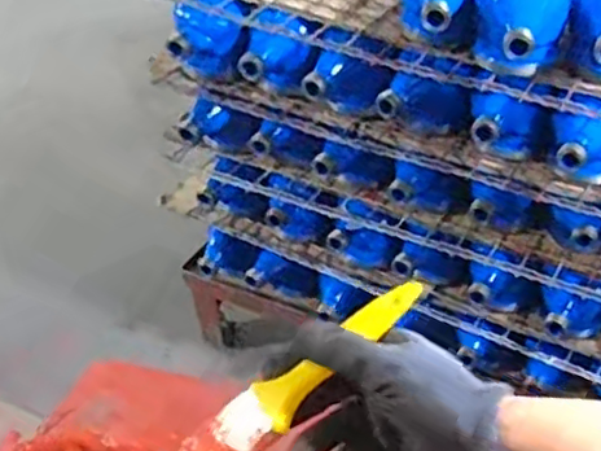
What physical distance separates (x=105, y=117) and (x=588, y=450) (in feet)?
7.34

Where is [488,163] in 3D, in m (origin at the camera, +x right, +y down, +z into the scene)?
(0.201, -0.065, 0.825)

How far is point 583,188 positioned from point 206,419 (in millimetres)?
438

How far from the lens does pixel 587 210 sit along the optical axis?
2.464ft

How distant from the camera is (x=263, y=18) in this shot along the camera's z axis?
88.4cm

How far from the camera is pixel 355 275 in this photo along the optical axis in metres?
0.99

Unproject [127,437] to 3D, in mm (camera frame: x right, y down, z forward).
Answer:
(-148, 184, 685)

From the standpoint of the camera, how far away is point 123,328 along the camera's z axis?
1.29 meters

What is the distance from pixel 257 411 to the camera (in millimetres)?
470

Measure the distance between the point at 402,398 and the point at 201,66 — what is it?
0.61 metres

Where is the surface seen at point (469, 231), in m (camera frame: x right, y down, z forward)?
(0.198, 0.007, 0.899)

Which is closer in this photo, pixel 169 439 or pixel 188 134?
pixel 169 439

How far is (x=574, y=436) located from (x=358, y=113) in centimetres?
55.5

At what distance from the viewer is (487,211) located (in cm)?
83.6

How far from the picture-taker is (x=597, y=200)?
2.536 ft

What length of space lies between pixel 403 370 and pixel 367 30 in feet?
1.66

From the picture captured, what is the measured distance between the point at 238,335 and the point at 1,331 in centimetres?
42.4

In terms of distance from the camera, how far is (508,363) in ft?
3.05

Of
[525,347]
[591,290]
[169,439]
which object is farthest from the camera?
[525,347]

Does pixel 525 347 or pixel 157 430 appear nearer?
pixel 157 430

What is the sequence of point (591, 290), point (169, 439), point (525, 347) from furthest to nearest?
point (525, 347) → point (591, 290) → point (169, 439)

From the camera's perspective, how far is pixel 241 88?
3.108 feet
